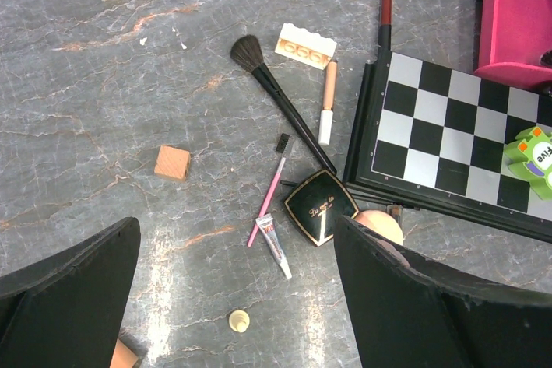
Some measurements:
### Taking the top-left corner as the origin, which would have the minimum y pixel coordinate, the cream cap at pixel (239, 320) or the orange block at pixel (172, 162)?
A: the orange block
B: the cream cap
A

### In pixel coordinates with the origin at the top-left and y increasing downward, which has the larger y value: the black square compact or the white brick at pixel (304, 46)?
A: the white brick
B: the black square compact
B

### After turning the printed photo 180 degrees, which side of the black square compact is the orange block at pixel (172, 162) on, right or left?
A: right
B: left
A

